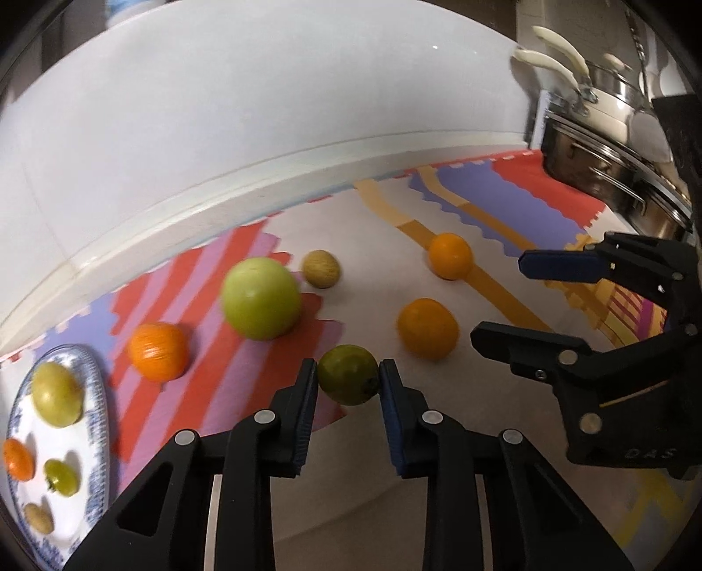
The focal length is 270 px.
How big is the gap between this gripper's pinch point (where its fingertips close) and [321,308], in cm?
5.9

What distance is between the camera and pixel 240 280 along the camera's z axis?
0.142 meters

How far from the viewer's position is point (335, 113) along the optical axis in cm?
22.2

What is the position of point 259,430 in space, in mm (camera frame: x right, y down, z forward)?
(-26, 39, 70)

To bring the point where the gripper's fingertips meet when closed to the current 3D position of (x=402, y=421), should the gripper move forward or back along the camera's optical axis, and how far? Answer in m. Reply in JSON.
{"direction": "back", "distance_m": 0.053}

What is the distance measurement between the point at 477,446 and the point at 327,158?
0.268m

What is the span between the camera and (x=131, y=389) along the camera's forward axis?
0.445ft

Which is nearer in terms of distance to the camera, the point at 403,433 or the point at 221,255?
the point at 403,433

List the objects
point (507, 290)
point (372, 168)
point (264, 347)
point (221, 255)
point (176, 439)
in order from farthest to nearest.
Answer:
point (372, 168), point (221, 255), point (507, 290), point (264, 347), point (176, 439)

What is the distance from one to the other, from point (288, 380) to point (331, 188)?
198mm

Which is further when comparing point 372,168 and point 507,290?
point 372,168

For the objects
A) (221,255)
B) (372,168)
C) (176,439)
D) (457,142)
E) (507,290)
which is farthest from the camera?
(457,142)

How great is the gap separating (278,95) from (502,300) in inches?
9.93

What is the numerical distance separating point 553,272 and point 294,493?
18.4cm

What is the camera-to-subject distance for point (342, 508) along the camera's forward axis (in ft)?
0.319

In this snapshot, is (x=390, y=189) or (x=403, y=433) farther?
(x=390, y=189)

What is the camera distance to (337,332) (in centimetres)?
16.5

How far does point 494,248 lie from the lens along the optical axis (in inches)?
8.51

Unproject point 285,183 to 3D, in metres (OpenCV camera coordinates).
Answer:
(-0.059, -0.109, 0.233)

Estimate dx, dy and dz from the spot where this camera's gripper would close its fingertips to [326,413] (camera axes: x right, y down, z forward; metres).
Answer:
(-0.011, 0.025, 0.001)

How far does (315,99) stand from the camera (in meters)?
0.202

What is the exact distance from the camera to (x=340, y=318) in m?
0.172

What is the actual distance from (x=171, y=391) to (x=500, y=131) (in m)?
0.553

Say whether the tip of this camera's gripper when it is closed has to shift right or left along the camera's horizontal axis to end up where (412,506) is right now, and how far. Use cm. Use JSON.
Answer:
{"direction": "right", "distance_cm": 3.0}

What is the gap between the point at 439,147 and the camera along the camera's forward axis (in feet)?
0.968

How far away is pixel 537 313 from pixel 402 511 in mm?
162

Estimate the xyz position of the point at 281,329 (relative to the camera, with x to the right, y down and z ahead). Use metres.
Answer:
(-0.039, 0.018, 0.153)
